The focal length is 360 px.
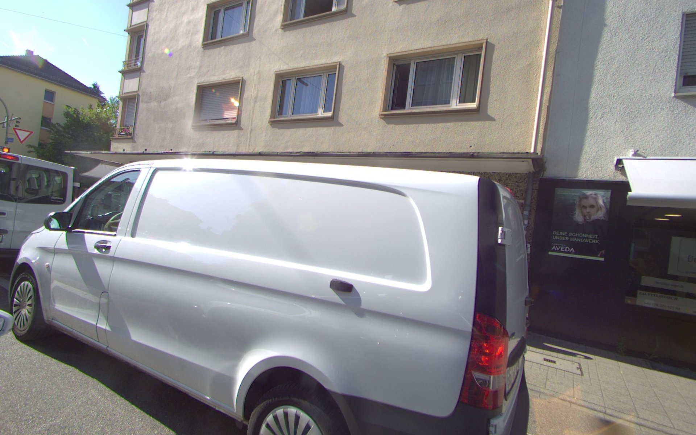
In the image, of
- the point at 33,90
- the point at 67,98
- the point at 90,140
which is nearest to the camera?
the point at 90,140

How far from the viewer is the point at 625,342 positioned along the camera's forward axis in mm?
5956

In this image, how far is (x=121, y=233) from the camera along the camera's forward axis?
2.86 m

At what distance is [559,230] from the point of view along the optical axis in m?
6.56

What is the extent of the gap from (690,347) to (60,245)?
839cm

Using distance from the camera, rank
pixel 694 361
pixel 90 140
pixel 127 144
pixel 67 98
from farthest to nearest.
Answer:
pixel 67 98 → pixel 90 140 → pixel 127 144 → pixel 694 361

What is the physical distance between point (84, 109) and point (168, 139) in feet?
124

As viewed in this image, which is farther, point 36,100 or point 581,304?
point 36,100

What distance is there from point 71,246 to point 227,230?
73.0 inches

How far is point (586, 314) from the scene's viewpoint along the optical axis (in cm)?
627

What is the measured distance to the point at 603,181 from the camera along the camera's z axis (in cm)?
628

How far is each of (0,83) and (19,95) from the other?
157 centimetres

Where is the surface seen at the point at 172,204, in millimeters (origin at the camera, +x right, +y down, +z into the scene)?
(-1320, -166, 2661)

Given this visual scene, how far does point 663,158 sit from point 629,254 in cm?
156

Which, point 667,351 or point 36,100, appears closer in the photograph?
point 667,351

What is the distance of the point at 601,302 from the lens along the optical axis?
6157 millimetres

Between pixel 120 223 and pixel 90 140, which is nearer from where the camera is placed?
pixel 120 223

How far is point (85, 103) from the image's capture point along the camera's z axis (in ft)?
134

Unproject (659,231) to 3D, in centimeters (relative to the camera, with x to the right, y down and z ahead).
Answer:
(1099, 14, 1268)

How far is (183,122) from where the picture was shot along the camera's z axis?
42.0 feet

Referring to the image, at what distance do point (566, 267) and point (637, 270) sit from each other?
3.61 metres

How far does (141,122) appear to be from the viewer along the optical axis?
14188 mm

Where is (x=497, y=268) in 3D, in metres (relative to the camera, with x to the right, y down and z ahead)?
(0.63, 0.17, 1.54)
